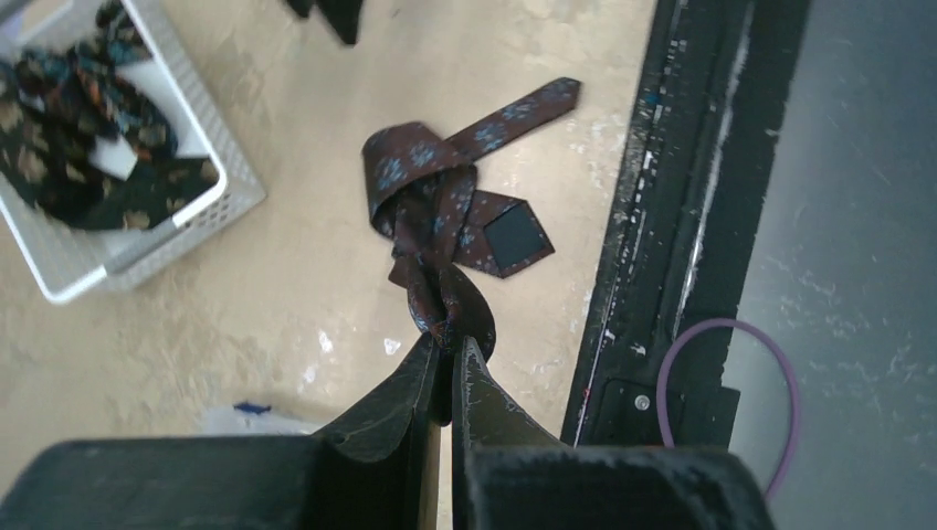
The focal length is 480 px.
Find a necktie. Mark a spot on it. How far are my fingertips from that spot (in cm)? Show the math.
Where the fingertips would meet: pixel (451, 345), depth ≈ 14.8 cm
Necktie: pixel (450, 223), depth ≈ 46.7 cm
Ahead = object depth - fingertip depth = 46.7 - 14.8 = 31.9 cm
Right of the fingertips ≈ -1.7 cm
Down from the fingertips ≈ -6.7 cm
Distance = √(ahead² + right² + down²) = √(31.9² + (-1.7)² + (-6.7)²) = 32.6 cm
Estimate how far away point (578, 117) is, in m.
0.465
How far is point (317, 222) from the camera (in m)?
0.492
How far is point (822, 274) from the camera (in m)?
0.422
